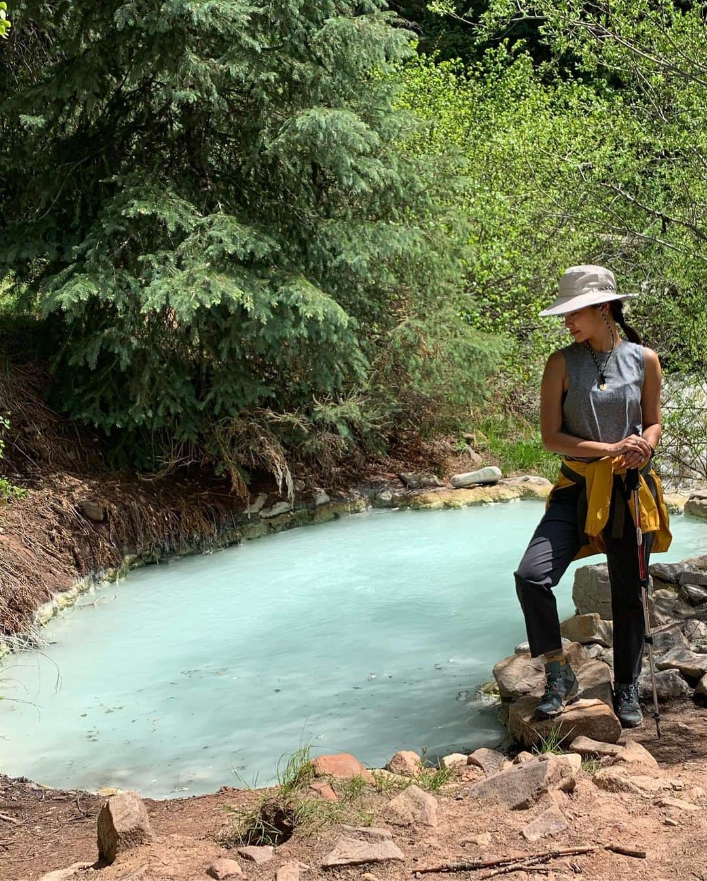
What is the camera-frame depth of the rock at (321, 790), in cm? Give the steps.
Opposite edges: (312, 782), (336, 800)
True size across the line of sight ≈ 10.5 cm
Size in the image = sqrt((336 - 312)^2 + (800 - 782)^2) = 30 px
Focal length ≈ 1040 px
Distance from the camera = focal length * true size / size in the image = 1040 * 10.5 / 30 = 364.0 cm
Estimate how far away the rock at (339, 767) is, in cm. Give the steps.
Opposite edges: (313, 768), (370, 772)
True size across the line of sight ≈ 21.5 cm
Size in the image = sqrt((370 - 313)^2 + (772 - 768)^2) = 57 px
Distance from the camera = focal length * true size / size in the image = 1040 * 21.5 / 57 = 392.3 cm
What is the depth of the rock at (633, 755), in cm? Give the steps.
Opposite edges: (614, 758), (658, 767)
True size across the line of sight ≈ 16.7 cm
Size in the image = sqrt((658 - 614)^2 + (767 - 758)^2) = 45 px
Distance from the camera = focal length * true size / size in the image = 1040 * 16.7 / 45 = 386.0 cm
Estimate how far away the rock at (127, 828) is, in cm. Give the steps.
Opposite edges: (111, 795), (111, 863)
True size across the line of sight ≈ 22.0 cm
Size in the image = 863 - 795 = 68 px
Distance from the camera = focal length * true size / size in the image = 1040 * 22.0 / 68 = 336.5 cm
